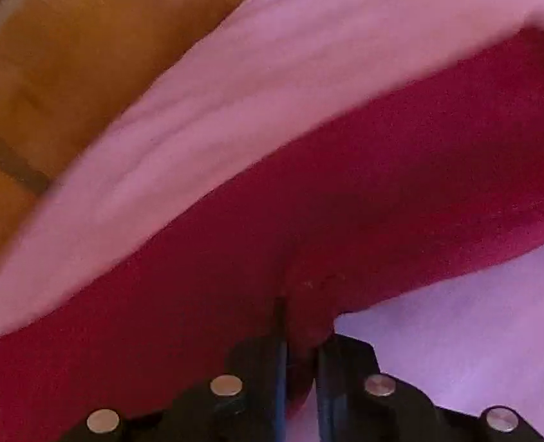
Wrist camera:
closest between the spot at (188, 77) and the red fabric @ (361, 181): The red fabric @ (361, 181)
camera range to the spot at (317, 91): 229 mm
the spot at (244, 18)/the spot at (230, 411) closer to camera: The spot at (230, 411)
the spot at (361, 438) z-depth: 70 mm
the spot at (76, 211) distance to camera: 317 mm
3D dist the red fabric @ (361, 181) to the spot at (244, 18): 272 mm
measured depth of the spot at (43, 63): 324 mm
